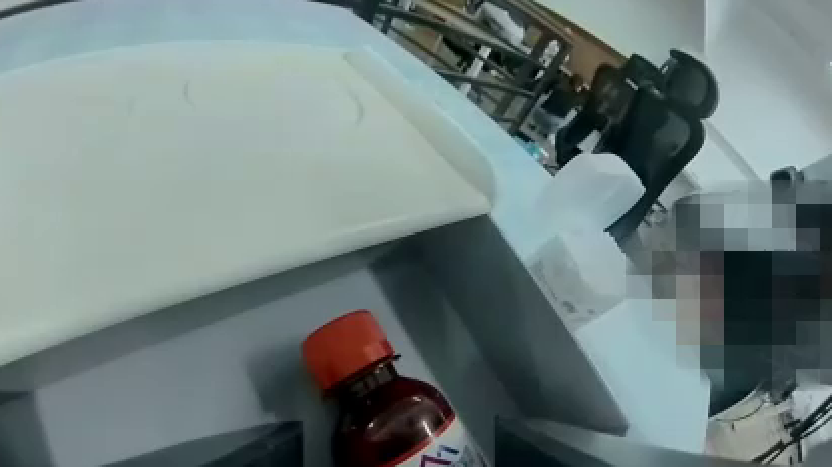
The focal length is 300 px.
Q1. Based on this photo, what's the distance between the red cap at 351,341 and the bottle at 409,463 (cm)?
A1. 4.1

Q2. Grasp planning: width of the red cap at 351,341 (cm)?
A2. 1.9

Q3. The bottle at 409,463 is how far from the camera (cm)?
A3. 7.8

